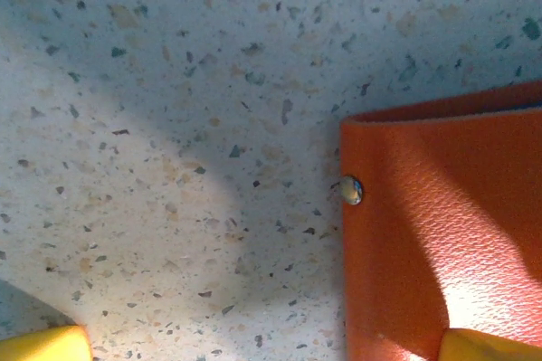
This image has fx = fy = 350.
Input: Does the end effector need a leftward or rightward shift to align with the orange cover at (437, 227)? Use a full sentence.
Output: The orange cover at (437, 227) lies to the gripper's right.
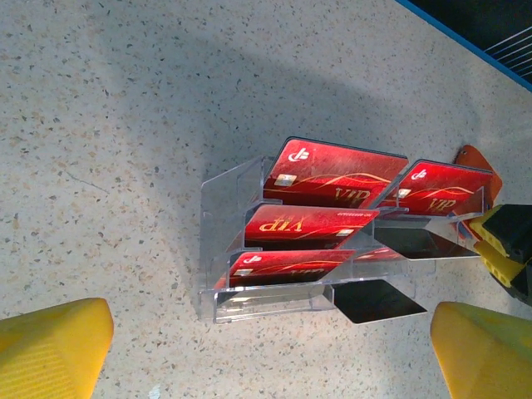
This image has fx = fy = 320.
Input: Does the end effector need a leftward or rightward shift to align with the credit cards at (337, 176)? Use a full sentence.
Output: The credit cards at (337, 176) lies to the gripper's right.
